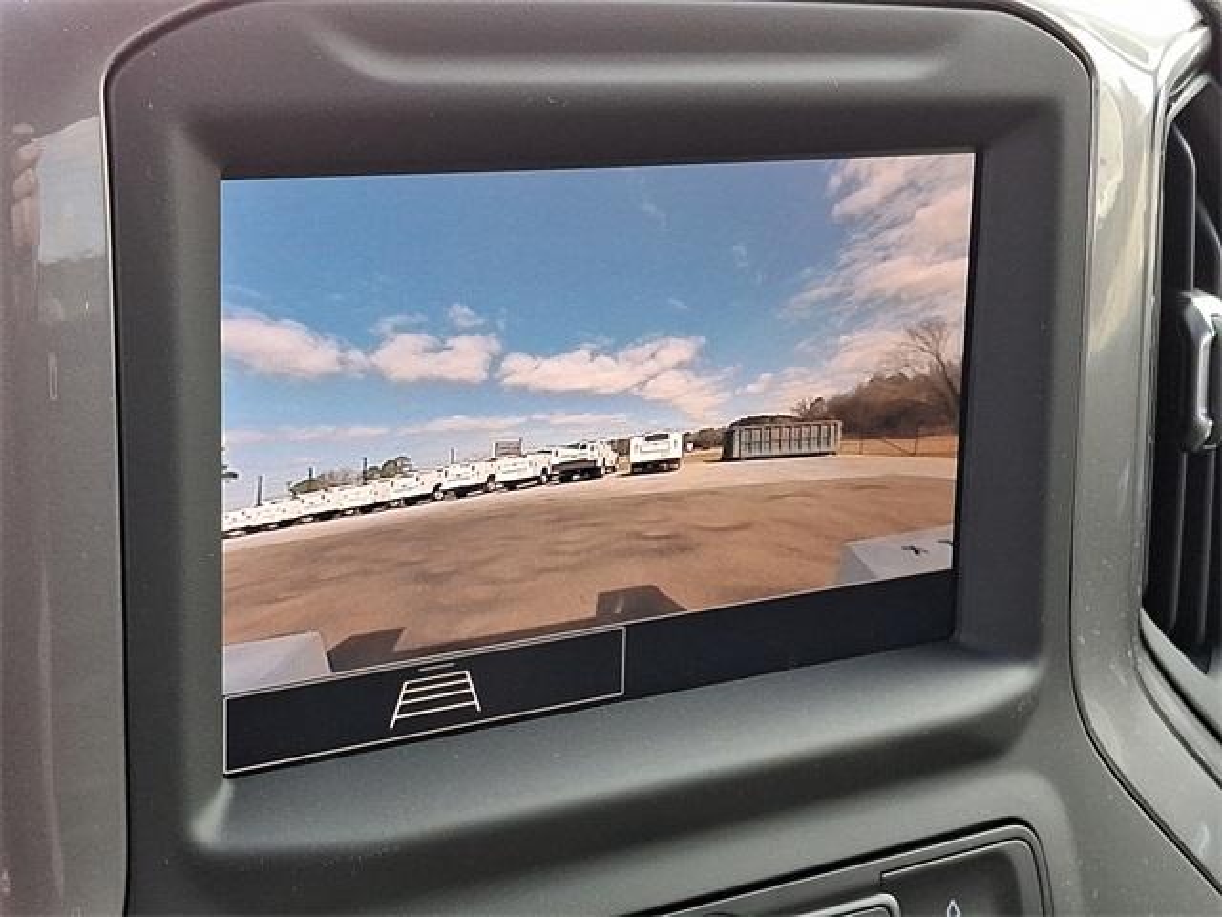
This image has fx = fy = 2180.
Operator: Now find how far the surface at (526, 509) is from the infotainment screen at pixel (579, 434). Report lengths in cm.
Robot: roughly 1.9 centimeters
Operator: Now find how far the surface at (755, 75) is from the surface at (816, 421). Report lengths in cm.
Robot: roughly 7.7 centimeters
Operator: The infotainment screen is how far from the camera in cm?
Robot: Approximately 44.3 centimeters.
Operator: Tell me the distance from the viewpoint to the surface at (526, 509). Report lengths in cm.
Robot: About 43.7 centimeters from the camera.
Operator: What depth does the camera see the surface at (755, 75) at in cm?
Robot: The depth is 43.4 centimeters.
